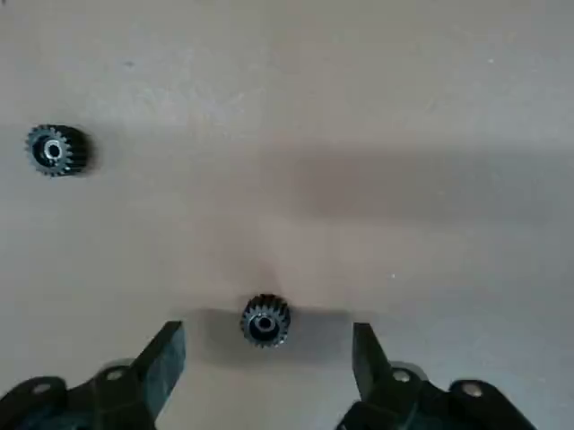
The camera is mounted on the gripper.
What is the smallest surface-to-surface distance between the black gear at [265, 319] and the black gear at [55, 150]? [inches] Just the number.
3.6

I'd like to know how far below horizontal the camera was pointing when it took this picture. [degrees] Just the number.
77

